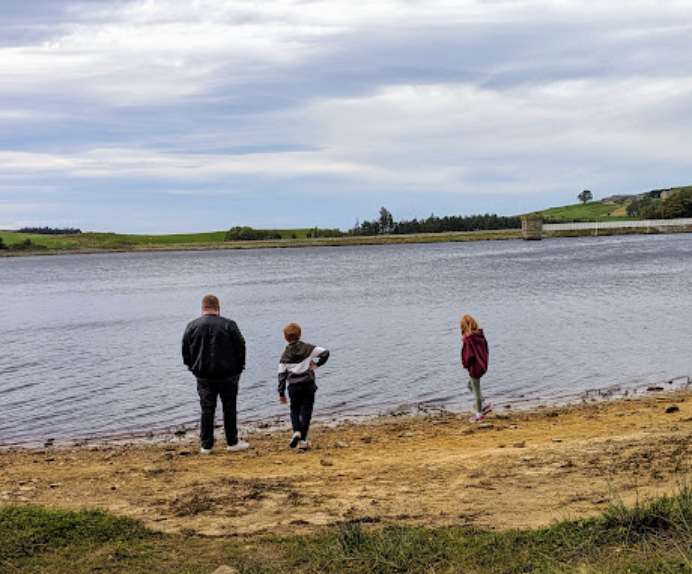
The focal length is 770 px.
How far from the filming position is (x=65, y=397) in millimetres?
20741

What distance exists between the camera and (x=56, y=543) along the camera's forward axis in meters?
7.39

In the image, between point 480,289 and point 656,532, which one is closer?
point 656,532

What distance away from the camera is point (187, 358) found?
41.6 ft

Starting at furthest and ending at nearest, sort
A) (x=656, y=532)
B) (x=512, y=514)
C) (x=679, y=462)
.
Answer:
(x=679, y=462)
(x=512, y=514)
(x=656, y=532)

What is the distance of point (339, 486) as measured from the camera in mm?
9855

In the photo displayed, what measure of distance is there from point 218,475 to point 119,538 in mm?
3381

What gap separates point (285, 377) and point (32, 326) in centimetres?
3152

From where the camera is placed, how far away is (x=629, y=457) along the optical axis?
10.2 metres

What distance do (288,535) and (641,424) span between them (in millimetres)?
8129

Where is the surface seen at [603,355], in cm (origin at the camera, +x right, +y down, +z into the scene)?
(796, 212, 2388)

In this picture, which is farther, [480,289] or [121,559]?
[480,289]

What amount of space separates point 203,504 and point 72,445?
25.0 feet

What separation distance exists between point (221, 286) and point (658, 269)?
3773 cm

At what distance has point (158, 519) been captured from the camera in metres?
8.48

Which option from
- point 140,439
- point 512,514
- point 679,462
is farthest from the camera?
point 140,439

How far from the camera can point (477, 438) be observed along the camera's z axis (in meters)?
13.5

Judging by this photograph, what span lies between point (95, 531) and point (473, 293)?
42.5 m

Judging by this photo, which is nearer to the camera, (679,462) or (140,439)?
(679,462)

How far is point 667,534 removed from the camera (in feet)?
20.3

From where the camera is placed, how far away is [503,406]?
17284 mm

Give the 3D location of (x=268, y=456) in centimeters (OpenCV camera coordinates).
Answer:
(-127, 278, 1274)

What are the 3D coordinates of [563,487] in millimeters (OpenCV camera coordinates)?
(2493, 2306, 8892)
